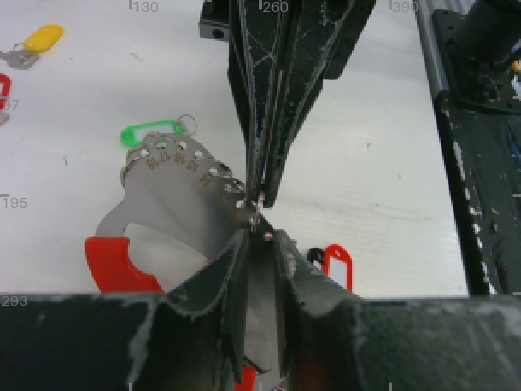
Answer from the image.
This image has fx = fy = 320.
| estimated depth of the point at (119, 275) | 146 millimeters |
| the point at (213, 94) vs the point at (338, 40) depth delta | 150 millimeters |
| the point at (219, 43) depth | 340 millimeters |
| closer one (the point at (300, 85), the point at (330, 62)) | the point at (300, 85) |
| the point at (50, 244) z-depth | 200 millimeters |
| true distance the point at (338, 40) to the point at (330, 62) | 15 millimeters |
